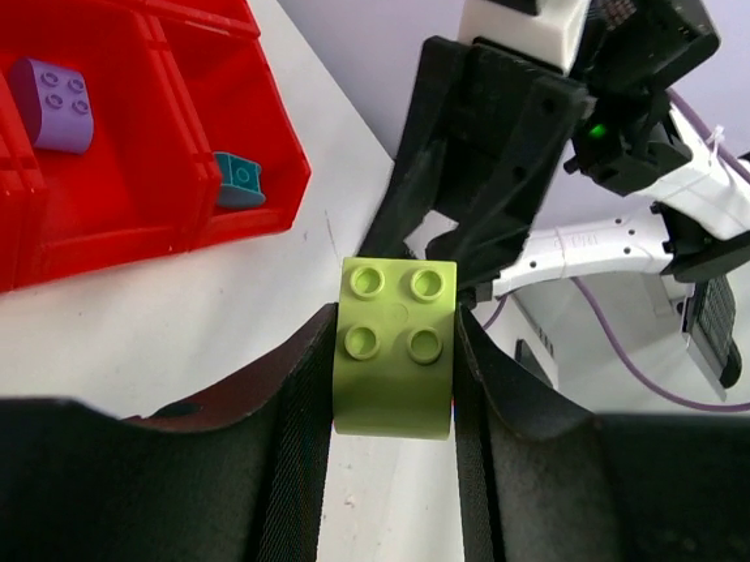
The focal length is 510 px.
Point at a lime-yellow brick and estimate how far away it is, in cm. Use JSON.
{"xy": [395, 347], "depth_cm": 12.8}
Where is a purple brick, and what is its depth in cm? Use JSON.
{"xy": [55, 106], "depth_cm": 32.2}
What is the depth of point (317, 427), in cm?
11.0
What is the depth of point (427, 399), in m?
0.12
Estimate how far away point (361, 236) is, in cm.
65.1
